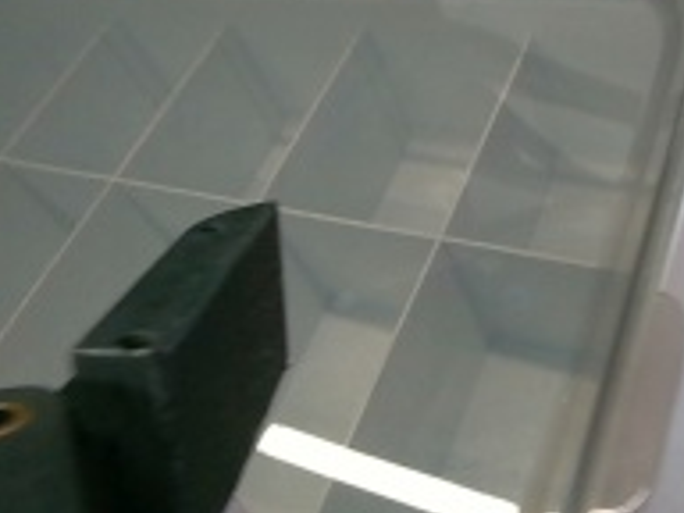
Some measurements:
Question: Is it point (55, 268) or point (546, 130) that's closer to the camera?
a. point (55, 268)
b. point (546, 130)
Answer: b

Question: Determine whether point (333, 390) is positioned at a distance of less than 10 centimeters from the camera.
a. Yes
b. No
Answer: b

Question: Which has the lower depth value, point (69, 283) or point (657, 343)?
a. point (69, 283)
b. point (657, 343)
Answer: b

Question: Under 40 centimeters from the camera, point (529, 244)?
a. No
b. Yes
Answer: b

Question: Estimate how far from the lens point (240, 76) is.
a. 8.2 centimeters
b. 15.0 centimeters
c. 4.5 centimeters
d. 27.4 centimeters
Answer: d

Question: how far is it point (240, 76) to point (546, 130)
a. 5.6 centimeters
b. 11.6 centimeters
Answer: b

